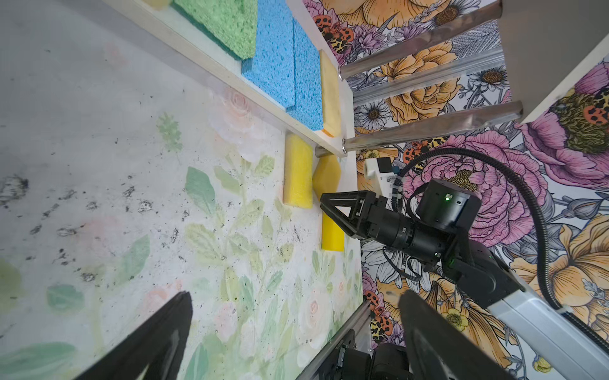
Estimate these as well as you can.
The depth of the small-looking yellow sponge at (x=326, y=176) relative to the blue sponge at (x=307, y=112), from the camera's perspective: farther.
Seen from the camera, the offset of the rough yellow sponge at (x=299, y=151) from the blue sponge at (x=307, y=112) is 1.0 centimetres left, 3.3 centimetres down and 10.3 centimetres forward.
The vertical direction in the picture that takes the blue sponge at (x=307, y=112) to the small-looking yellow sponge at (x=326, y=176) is down.
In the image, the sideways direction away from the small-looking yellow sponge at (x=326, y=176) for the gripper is left.
